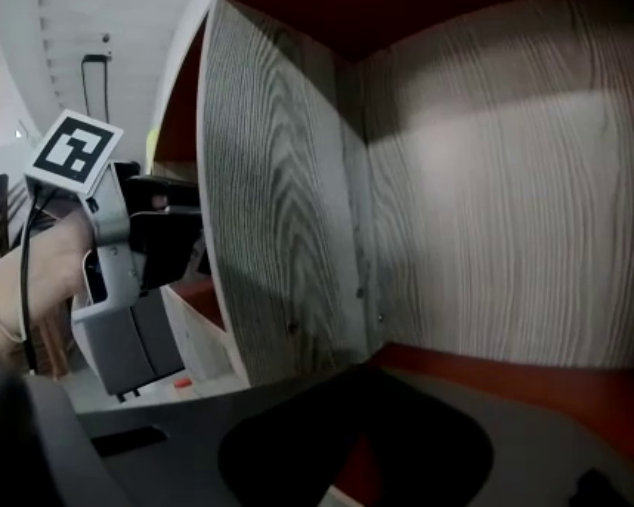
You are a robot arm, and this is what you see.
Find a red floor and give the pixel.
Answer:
x=551, y=389
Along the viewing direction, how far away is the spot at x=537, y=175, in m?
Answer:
0.089 m
